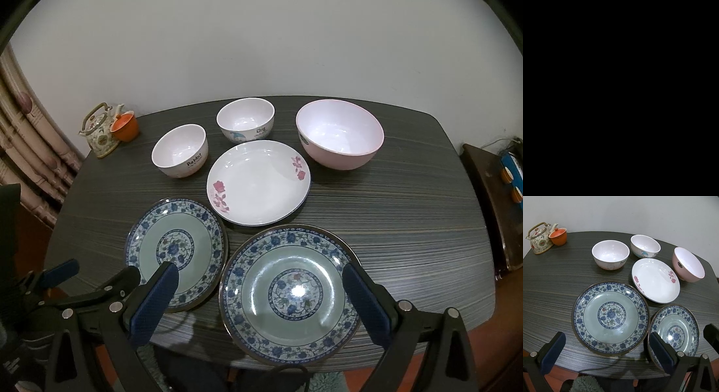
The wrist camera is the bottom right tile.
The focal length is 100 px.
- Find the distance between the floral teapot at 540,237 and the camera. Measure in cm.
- around 29.1 centimetres
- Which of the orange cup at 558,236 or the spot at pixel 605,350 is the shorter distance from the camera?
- the spot at pixel 605,350
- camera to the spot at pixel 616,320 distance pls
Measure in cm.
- around 25.1 centimetres
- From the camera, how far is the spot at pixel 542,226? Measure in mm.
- around 297 millimetres
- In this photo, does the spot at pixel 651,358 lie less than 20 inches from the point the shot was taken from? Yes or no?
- yes
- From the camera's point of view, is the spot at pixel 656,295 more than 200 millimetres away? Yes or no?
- yes
